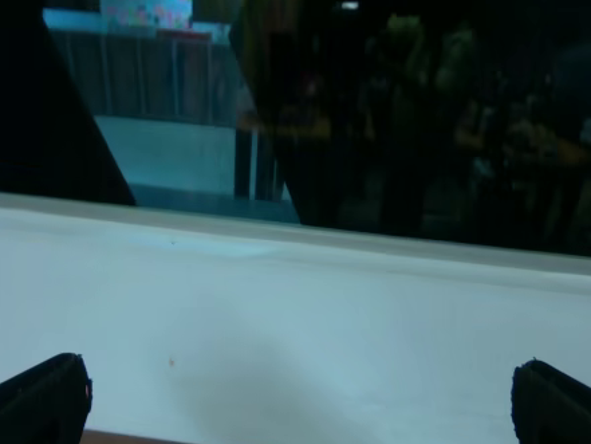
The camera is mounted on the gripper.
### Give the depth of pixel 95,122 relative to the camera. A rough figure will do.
52cm

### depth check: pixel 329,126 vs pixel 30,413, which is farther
Pixel 329,126

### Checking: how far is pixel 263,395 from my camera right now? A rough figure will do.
63cm

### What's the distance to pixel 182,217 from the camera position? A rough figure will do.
55cm

